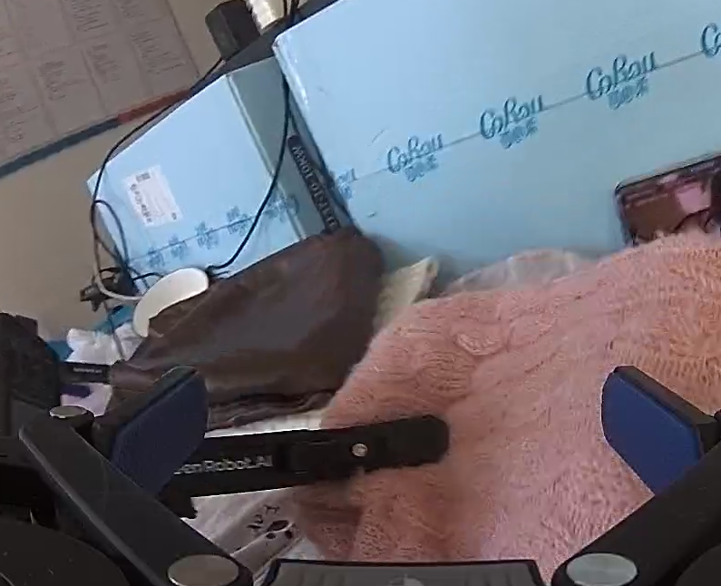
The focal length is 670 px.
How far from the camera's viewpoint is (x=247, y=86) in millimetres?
623

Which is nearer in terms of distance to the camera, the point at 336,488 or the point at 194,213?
the point at 336,488

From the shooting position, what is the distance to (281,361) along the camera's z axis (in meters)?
0.46

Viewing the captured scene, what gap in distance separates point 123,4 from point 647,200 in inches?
103.26

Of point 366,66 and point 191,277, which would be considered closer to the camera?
point 366,66

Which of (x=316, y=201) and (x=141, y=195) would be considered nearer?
(x=316, y=201)

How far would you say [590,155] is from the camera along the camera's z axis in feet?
1.50

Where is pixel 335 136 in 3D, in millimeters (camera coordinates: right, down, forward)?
(-22, -131, 559)

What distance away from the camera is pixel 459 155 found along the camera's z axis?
50.9 cm

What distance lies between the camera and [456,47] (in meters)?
0.47

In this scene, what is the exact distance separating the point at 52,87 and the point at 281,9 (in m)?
2.03

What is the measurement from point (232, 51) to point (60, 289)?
1791mm

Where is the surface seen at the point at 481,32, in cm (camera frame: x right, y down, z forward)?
(8.6, -18.7, 45.7)

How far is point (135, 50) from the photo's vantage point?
252.2cm

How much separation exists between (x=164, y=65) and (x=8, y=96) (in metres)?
0.70

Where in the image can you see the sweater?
(605, 334)

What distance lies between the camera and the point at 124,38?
249.1 centimetres

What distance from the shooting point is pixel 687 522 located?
0.212 feet
